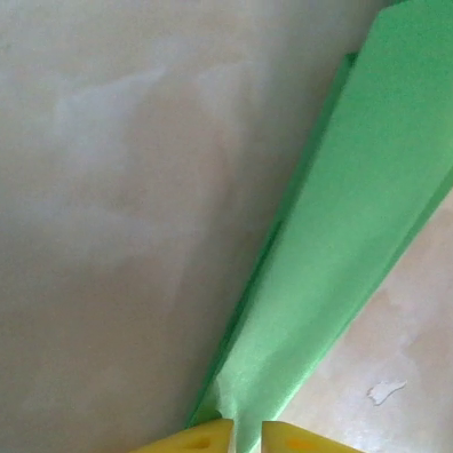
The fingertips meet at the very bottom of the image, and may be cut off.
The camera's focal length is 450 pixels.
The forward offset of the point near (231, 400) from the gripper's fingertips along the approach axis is 0.6 centimeters.
